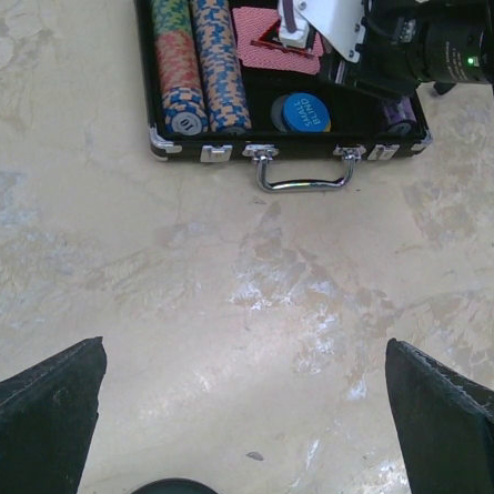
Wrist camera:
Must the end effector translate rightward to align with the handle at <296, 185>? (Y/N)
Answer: Y.
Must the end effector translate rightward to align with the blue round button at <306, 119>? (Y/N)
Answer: Y.
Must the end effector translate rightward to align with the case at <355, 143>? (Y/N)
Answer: Y.
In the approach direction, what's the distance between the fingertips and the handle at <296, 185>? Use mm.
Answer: The handle at <296, 185>: 305 mm.
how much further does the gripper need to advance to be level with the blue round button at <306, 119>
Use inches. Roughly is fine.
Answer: 14 in forward.
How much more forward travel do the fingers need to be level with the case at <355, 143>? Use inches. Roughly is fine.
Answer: Looks like 13 in.
